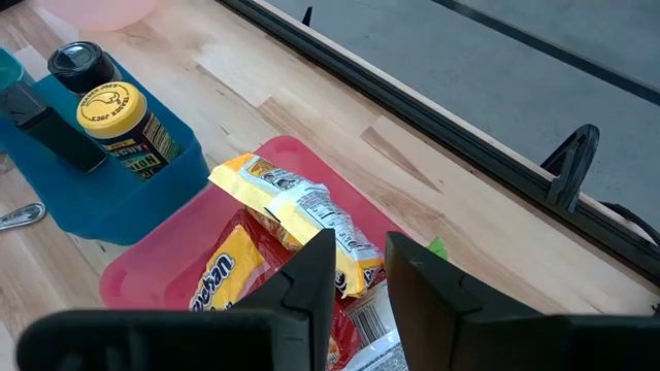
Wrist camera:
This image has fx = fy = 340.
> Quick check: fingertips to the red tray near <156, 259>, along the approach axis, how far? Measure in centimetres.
Estimated 13.7 centimetres.
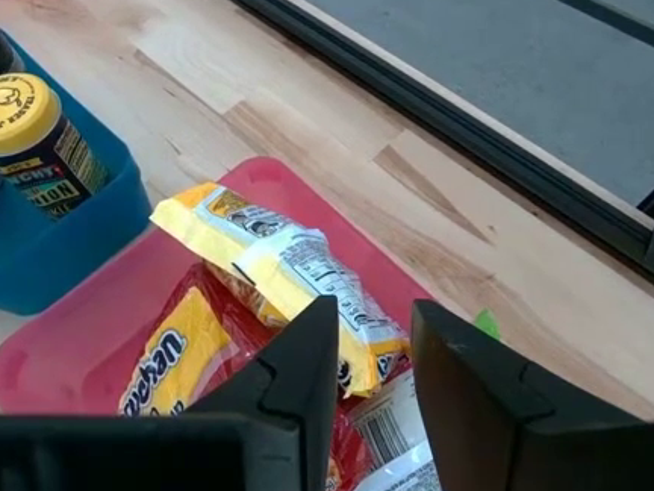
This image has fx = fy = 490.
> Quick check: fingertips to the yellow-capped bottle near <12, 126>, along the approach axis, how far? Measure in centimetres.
Estimated 15.5 centimetres.
